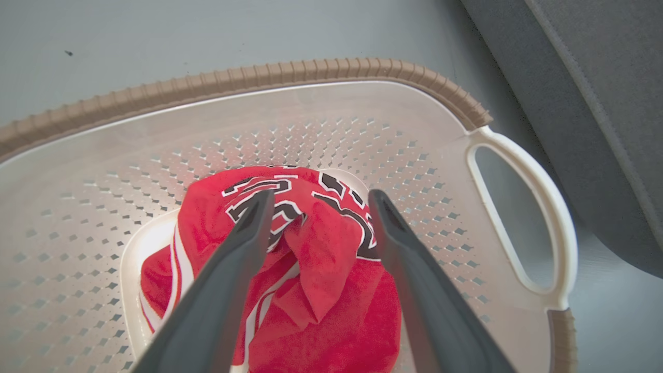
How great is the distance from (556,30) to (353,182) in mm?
264

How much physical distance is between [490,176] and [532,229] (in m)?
0.092

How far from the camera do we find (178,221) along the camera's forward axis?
0.200 meters

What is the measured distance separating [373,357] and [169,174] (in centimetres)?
21.1

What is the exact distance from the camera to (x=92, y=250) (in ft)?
0.561

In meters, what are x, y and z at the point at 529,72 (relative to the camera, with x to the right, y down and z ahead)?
(0.239, -0.129, 0.296)

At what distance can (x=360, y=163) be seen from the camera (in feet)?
0.773

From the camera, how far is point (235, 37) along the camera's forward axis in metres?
0.310

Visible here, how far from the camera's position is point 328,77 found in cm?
14.5

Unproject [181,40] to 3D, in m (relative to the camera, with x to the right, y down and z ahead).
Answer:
(-0.180, -0.166, 0.294)

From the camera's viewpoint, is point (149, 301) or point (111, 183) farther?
point (149, 301)

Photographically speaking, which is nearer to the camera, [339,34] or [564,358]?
[564,358]

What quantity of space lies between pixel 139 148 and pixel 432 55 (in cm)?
39.1

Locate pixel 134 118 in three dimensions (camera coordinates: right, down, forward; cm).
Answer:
(-9.5, -2.9, 11.8)

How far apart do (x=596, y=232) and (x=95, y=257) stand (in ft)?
1.688

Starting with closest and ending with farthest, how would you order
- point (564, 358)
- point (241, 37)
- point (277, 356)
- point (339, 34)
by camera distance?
point (564, 358) < point (277, 356) < point (241, 37) < point (339, 34)

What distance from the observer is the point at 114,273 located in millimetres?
196

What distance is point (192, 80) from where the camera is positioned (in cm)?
11.8

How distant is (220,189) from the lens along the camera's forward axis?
0.196 meters

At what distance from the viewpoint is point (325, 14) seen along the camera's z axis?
352mm

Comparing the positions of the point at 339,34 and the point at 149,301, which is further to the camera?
the point at 339,34

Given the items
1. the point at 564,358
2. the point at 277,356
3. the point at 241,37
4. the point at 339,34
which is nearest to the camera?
the point at 564,358

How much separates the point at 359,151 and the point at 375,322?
14.7 centimetres
